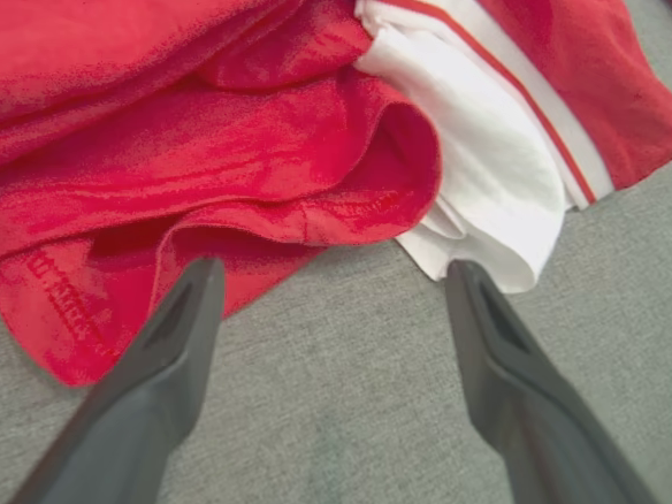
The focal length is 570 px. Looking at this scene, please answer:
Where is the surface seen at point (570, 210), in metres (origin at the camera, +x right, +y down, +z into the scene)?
(0.104, -0.019, 0.253)

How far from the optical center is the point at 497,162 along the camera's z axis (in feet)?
0.60

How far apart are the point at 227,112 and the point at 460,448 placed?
131 millimetres

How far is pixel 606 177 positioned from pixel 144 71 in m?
0.20

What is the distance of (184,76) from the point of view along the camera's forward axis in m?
0.16

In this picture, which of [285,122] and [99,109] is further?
[285,122]

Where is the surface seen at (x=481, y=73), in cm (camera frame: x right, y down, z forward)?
(4.4, -5.5, 17.2)

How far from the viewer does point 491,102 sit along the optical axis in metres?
0.17

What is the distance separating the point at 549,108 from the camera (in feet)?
0.73

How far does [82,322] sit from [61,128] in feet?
0.15

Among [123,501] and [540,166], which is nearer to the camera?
[123,501]

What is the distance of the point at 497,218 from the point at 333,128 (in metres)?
0.07

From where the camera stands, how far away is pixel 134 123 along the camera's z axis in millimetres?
149

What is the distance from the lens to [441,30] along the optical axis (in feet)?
0.55

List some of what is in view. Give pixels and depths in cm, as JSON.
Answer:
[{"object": "garment", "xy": [42, 82], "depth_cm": 12.1}]

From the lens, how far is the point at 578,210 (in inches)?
10.04

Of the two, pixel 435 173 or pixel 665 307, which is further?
pixel 665 307

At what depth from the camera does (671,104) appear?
228 millimetres
